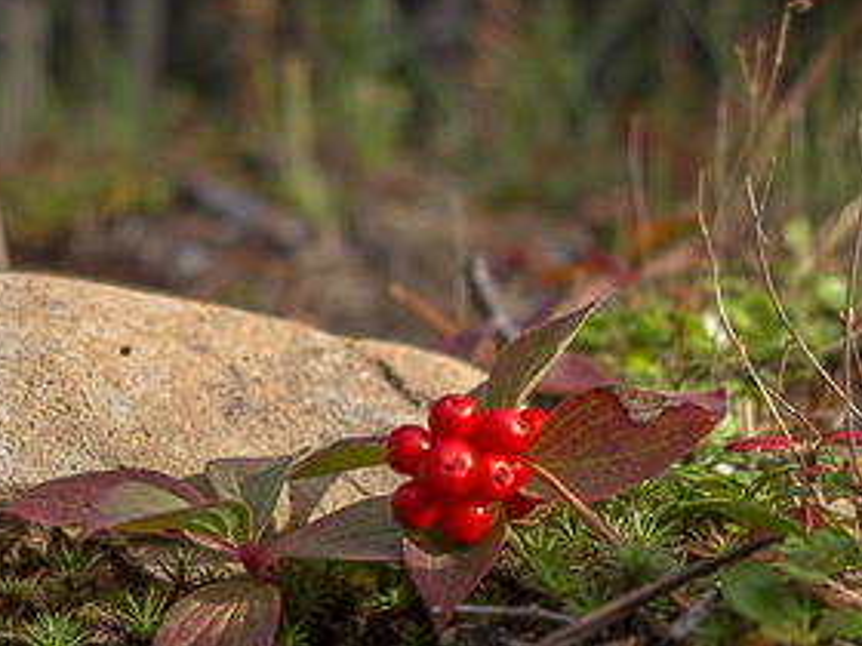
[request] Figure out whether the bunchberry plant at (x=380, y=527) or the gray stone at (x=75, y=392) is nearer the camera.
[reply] the bunchberry plant
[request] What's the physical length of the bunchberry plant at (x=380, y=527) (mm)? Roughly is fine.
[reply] 129 millimetres
